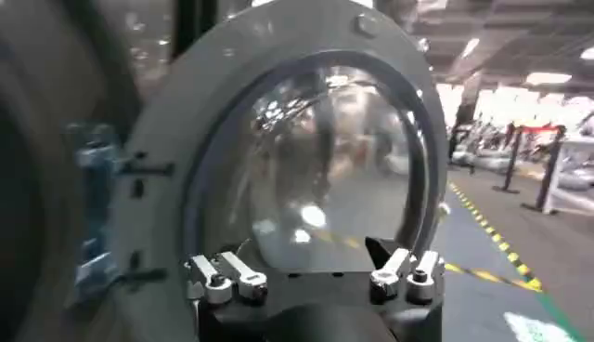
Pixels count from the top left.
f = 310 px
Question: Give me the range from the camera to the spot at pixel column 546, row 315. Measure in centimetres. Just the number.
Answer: 129

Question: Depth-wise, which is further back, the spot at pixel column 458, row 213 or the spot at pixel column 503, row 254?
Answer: spot at pixel column 458, row 213

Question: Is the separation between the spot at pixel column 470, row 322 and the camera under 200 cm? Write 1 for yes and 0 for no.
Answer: 1

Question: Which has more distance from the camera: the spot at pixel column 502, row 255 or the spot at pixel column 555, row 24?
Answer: spot at pixel column 555, row 24

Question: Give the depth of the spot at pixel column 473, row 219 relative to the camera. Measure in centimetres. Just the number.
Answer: 288

